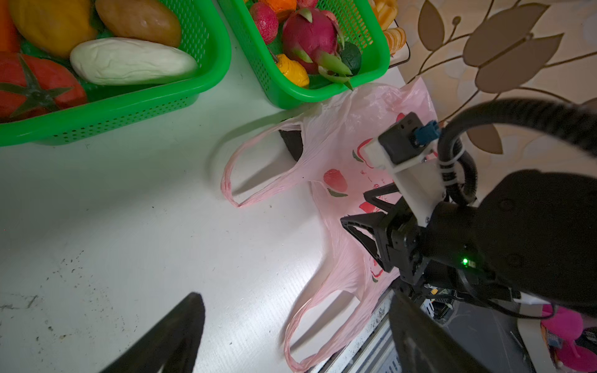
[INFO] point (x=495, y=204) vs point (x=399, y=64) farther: point (x=399, y=64)
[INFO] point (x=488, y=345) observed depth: 19 inches
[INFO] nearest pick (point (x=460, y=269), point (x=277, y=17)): point (x=460, y=269)
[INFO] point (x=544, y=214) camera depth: 4 inches
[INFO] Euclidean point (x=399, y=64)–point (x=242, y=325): 26 inches
